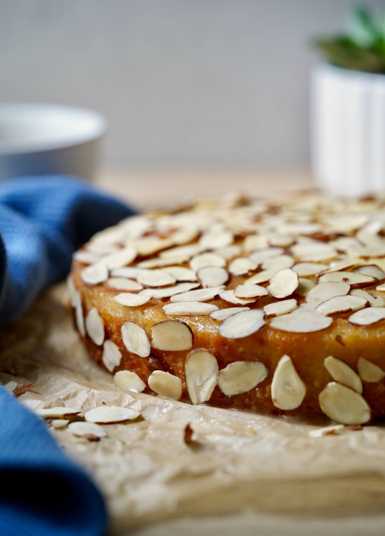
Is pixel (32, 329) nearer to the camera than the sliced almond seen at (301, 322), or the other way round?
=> sliced almond seen at (301, 322)
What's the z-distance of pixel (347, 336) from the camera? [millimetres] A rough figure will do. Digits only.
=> 300
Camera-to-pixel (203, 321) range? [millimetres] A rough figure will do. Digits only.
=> 315
